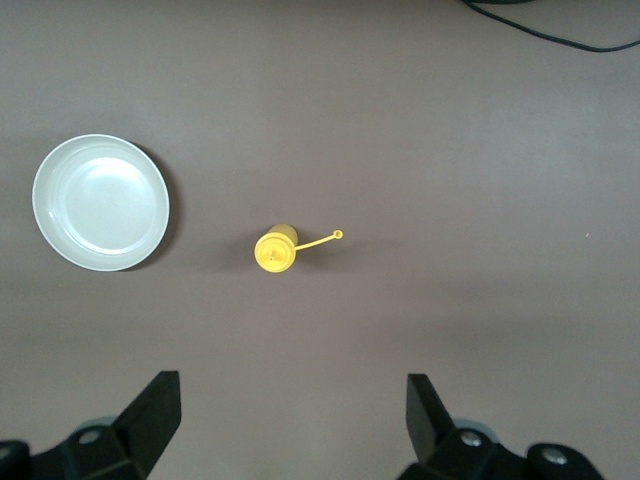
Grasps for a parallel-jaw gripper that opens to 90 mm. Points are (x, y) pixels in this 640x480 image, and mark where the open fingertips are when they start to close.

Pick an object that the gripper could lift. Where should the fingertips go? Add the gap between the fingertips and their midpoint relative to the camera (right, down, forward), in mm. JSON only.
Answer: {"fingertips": [[256, 234], [296, 266]], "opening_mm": 63, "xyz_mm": [-56, 10, 474]}

